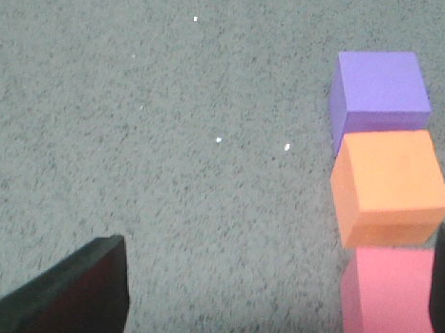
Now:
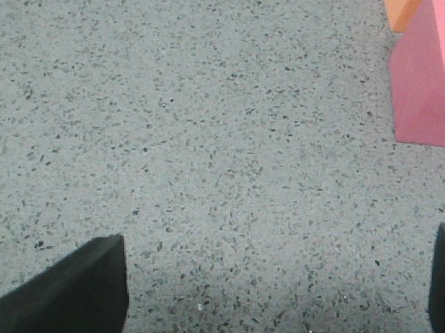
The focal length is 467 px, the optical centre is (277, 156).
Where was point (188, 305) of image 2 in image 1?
out of view
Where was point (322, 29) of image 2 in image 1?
[280, 254]
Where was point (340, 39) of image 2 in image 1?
[296, 264]
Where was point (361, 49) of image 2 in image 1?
[315, 272]
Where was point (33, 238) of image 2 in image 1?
out of view
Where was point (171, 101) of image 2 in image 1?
out of view
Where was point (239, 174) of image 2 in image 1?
out of view
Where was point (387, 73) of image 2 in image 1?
[338, 297]
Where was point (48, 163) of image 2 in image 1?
out of view
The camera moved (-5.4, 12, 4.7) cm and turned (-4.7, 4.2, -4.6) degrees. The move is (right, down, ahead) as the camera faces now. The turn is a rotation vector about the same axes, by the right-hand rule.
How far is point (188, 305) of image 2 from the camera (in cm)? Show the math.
In image 1: out of view, so can't triangulate
Estimated depth ≈ 19.6 cm
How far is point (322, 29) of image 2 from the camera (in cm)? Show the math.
In image 1: (280, 254)
Lens distortion: small
Corrected for the turn = (280, 254) rotated by (4.7, -4.2, 4.6) degrees = (240, 213)
Shift in y = 213 − 29 = 184 px
Pixels from centre = 213 − 156 = 57 px
Depth = (focal length × move down − pixels from centre × move ahead) / shift = (467 × 12 − 57 × 4.7) / 184 = (5604 − 267.9) / 184 = 5336.1 / 184 = 29.0 cm
